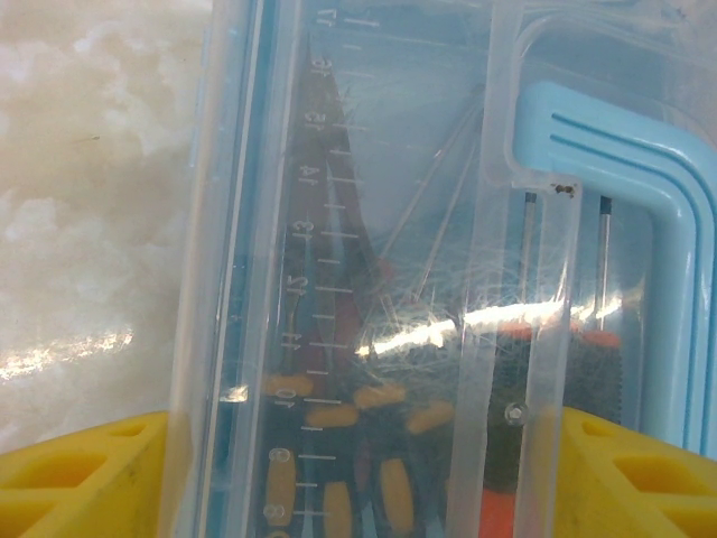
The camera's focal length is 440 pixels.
Q1. Estimate depth: point (100, 147). Give it in meters. Just the number.
A1. 0.180

Q2. Give the depth of point (68, 136) relative to the camera. Give it in meters. Just the number.
A2. 0.176

Q3. Range to point (27, 50) (meters)? Just the number.
A3. 0.171

Q4. If I'm looking through this camera, how far away is point (22, 95) (meters)? Just the number.
A4. 0.171

Q5. Depth reading at point (86, 352) (meters)? Just the number.
A5. 0.179

Q6. Looking at this photo, what's the depth of point (65, 133) (meters)? Just the number.
A6. 0.175

Q7. So how far away from us is point (115, 300) in this picture (meters)? Just the number.
A7. 0.182

